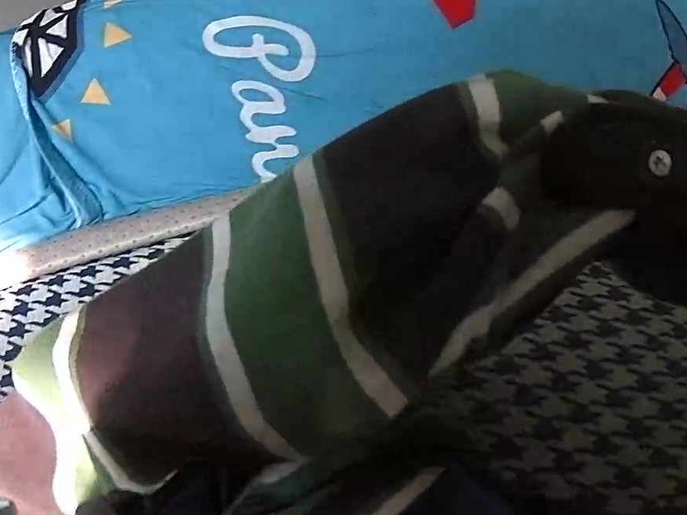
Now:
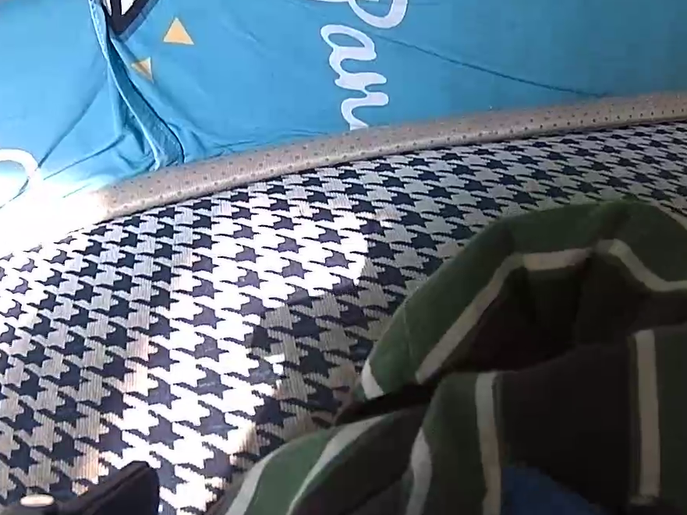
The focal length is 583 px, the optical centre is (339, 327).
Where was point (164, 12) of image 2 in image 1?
[81, 73]
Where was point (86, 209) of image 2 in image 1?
[12, 268]
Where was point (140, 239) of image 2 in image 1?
[64, 299]
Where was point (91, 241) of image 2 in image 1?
[18, 300]
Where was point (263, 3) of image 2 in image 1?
[176, 61]
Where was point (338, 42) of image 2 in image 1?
[248, 97]
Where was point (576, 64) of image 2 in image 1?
hidden
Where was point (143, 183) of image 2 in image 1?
[66, 242]
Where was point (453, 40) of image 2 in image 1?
[361, 90]
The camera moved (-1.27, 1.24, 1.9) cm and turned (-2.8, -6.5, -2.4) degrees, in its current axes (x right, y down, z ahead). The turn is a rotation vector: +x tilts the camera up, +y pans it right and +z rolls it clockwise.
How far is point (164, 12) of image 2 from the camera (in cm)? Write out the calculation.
Same point in image 1: (81, 73)
Lens distortion: too large to triangulate
Depth by eye ≈ 34.4 cm
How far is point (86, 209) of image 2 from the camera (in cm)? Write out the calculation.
Same point in image 1: (12, 268)
Lens distortion: too large to triangulate
Depth by eye ≈ 37.0 cm
